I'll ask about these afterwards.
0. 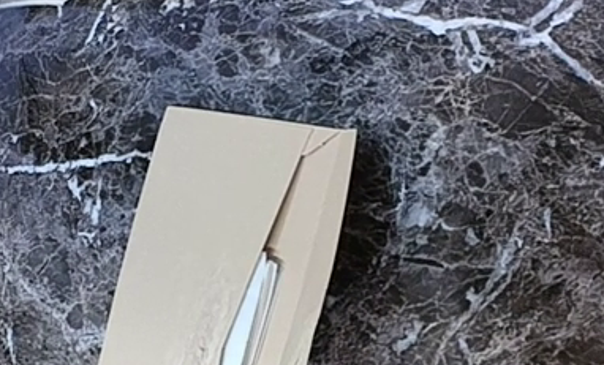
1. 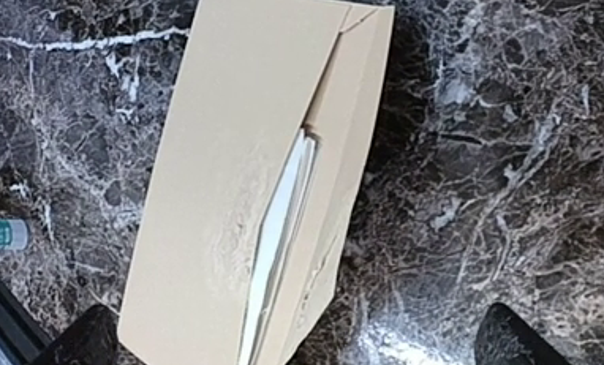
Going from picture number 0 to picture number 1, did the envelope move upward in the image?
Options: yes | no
yes
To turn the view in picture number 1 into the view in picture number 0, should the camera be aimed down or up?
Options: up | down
up
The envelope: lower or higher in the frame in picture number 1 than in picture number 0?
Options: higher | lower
higher
